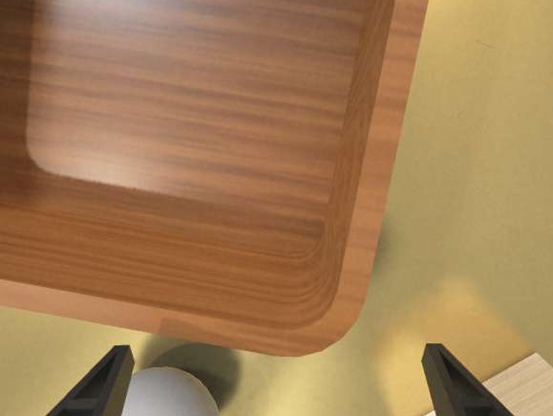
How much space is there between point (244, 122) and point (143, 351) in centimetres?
12.2

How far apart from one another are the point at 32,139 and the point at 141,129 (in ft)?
0.167

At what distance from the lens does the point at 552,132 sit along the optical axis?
19.1 cm

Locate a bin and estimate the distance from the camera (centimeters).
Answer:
(187,151), 19.8 centimeters

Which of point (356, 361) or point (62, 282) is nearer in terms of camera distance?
point (62, 282)

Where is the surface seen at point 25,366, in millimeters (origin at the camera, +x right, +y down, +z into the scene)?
(-127, 80, 223)

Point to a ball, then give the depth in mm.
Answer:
(168, 407), 176 mm

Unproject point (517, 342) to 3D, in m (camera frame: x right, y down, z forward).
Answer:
(0.112, 0.063, 0.206)

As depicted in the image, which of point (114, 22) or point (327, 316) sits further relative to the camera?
point (114, 22)

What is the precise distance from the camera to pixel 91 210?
0.205 meters

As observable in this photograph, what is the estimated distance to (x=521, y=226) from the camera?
0.198 meters

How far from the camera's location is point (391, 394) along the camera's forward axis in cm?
21.4

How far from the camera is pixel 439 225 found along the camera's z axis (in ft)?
0.655

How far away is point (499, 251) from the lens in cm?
20.0

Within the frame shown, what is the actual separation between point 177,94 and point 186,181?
0.038 meters

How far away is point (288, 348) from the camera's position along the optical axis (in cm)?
12.2

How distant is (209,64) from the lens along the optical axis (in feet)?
0.628

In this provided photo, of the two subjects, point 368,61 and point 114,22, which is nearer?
point 368,61

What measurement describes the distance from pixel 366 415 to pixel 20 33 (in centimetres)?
23.8
